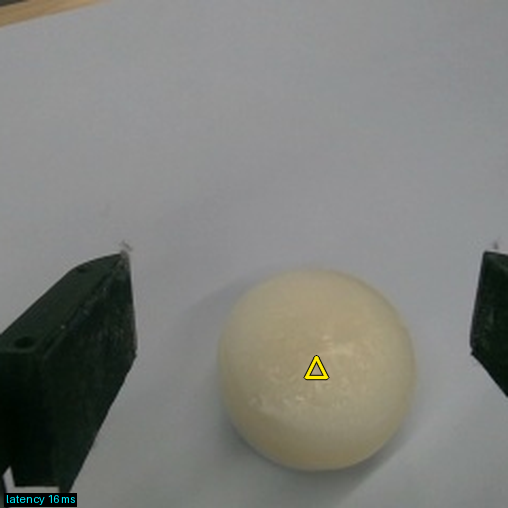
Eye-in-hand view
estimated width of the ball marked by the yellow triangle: 6 cm
